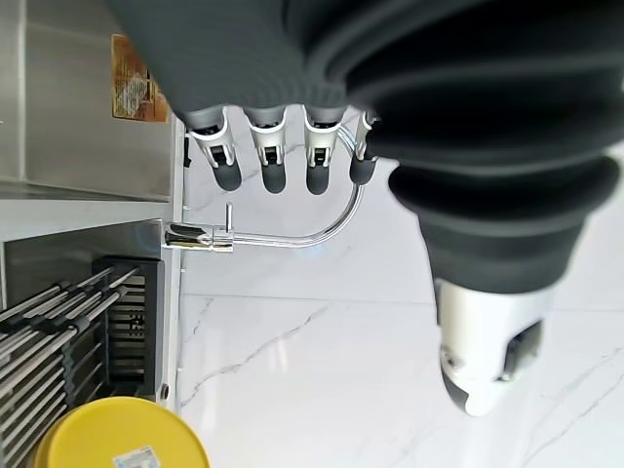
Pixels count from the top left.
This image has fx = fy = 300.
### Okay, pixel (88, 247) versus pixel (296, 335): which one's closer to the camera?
Looking at pixel (88, 247) and pixel (296, 335), the camera sits closer to pixel (88, 247).

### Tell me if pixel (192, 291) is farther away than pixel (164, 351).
Yes

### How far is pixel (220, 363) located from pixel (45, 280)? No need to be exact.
A string stretched from pixel (220, 363) to pixel (45, 280) would measure 33 cm.

